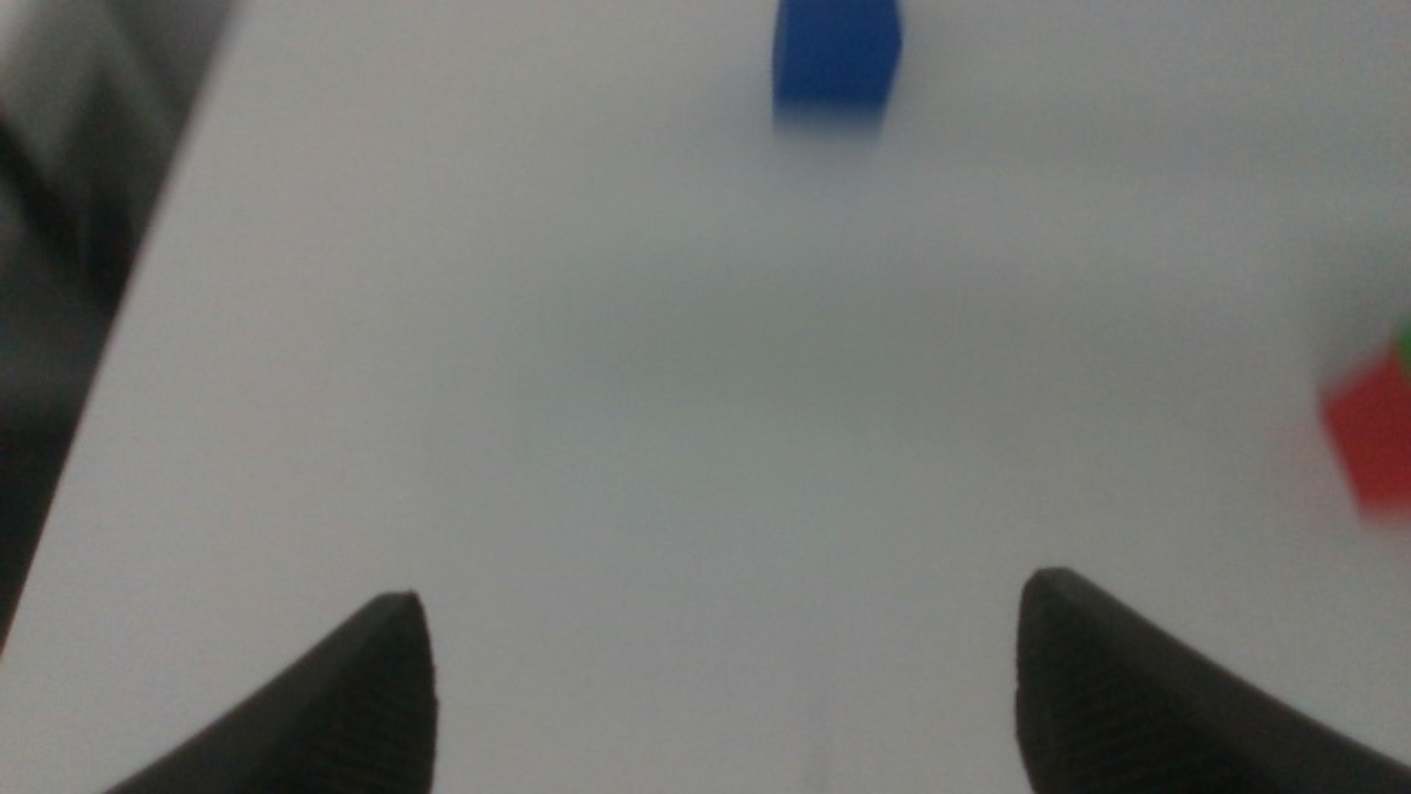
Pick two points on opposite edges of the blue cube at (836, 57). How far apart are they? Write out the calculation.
Real size ≈ 5.3 cm
Endpoints: (774, 57), (898, 57)
Size in the image = 898 − 774 = 124 px
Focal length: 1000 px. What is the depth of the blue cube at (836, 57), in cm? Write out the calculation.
Depth = focal length × real size ÷ size in the image = 1000 × 5.3 ÷ 124 = 42.7 cm
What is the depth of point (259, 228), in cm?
42.6
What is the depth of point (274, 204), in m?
0.43
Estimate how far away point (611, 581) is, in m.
0.35
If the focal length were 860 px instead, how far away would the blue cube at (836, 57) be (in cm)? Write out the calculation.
Depth = focal length × real size ÷ size in the image = 860 × 5.3 ÷ 124 = 36.8 cm
